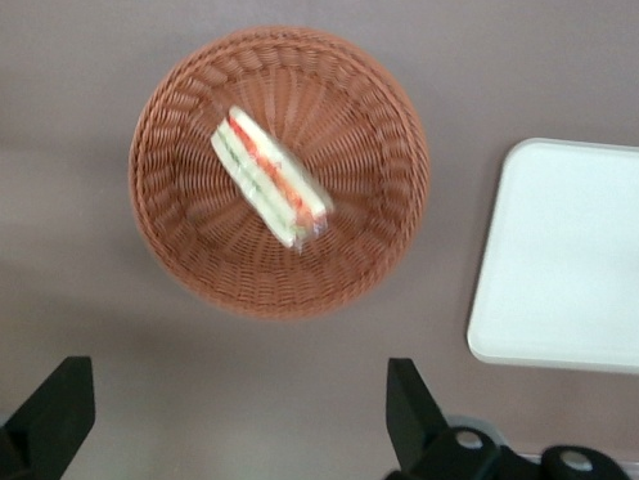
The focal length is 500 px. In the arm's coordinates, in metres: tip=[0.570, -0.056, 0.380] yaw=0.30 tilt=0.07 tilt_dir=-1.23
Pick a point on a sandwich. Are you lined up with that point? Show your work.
Sandwich: at (271, 176)
Going straight down, the gripper lands at: (264, 186)
Offset right in the picture ≈ 0.006 m
Offset up in the picture ≈ 0.007 m
Picture right, in the arm's axes = (cos(yaw), sin(yaw)) = (cos(0.30), sin(0.30)) = (0.955, 0.296)
Picture up, in the arm's axes = (-sin(yaw), cos(yaw)) = (-0.296, 0.955)
Move = offset right × picture right + offset up × picture up = 0.006 × (0.955, 0.296) + 0.007 × (-0.296, 0.955) = (0.004, 0.008) m
New position = tip + move = (0.570, -0.056) + (0.004, 0.008) = (0.574, -0.048) m
Length of the move = √(0.004² + 0.008²) = 0.009 m
Lined up (within 0.02 m)? 0.009 < 0.02, so yes
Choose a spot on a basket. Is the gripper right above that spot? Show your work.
Basket: at (176, 238)
Going straight down, the gripper lands at: (264, 186)
Offset right in the picture ≈ -0.096 m
Offset up in the picture ≈ -0.070 m
Picture right, in the arm's axes = (cos(yaw), sin(yaw)) = (cos(0.30), sin(0.30)) = (0.955, 0.296)
Picture up, in the arm's axes = (-sin(yaw), cos(yaw)) = (-0.296, 0.955)
Move = offset right × picture right + offset up × picture up = -0.096 × (0.955, 0.296) + (-0.070) × (-0.296, 0.955) = (-0.071, -0.095) m
New position = tip + move = (0.570, -0.056) + (-0.071, -0.095) = (0.499, -0.151) m
Length of the move = √((-0.071)² + (-0.095)²) = 0.119 m
Lined up (within 0.02 m)? 0.119 ≥ 0.02, so no
